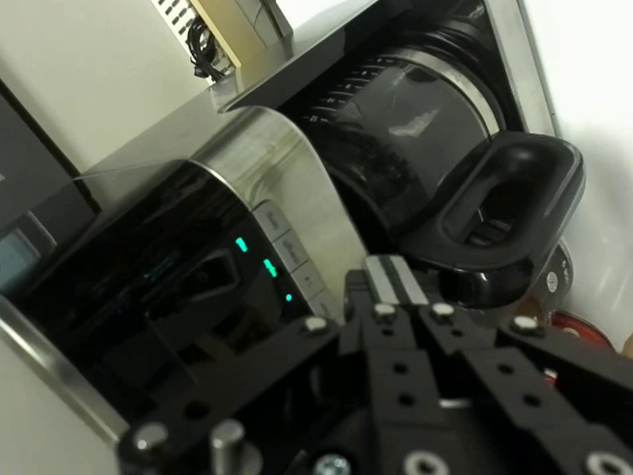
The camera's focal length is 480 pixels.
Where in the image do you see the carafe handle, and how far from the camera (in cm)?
(x=493, y=218), 30.0 centimeters
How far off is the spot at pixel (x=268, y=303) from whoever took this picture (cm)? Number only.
19.2
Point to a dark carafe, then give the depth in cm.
(x=422, y=111), 29.9 centimeters
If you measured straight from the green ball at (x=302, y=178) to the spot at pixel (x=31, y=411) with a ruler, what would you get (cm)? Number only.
no green ball in this image
